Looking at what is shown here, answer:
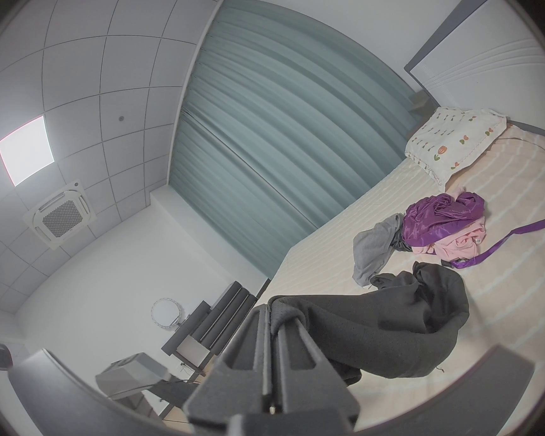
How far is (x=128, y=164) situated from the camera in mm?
1849

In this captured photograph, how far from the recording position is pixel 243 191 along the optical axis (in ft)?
7.37

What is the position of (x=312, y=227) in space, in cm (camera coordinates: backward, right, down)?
(-202.1, 50.5, 11.3)

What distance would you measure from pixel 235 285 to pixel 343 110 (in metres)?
2.92

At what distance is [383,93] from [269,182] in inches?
59.48

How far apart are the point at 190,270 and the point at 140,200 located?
1691mm

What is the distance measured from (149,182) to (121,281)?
183.1 cm

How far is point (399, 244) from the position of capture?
514 millimetres

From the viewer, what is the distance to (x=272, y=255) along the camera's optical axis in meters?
2.67

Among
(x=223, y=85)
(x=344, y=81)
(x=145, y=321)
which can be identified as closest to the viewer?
(x=344, y=81)

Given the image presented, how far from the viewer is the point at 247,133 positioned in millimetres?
1769

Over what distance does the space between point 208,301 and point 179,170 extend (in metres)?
2.44

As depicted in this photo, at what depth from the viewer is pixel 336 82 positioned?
1.15 metres

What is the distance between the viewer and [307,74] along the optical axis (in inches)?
47.21

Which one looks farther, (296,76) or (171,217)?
(171,217)

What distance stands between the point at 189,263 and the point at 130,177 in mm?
1836

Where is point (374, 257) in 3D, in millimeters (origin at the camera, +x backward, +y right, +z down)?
(-555, 390, 147)

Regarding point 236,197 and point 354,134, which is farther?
point 236,197

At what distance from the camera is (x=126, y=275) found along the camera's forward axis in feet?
6.90

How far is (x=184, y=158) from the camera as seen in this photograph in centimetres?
245.8

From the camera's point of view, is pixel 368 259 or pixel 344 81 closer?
pixel 368 259

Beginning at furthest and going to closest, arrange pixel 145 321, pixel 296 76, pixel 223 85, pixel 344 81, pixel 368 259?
pixel 145 321 > pixel 223 85 > pixel 296 76 > pixel 344 81 > pixel 368 259

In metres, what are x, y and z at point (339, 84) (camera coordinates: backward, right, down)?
(-1.144, 0.600, -1.171)
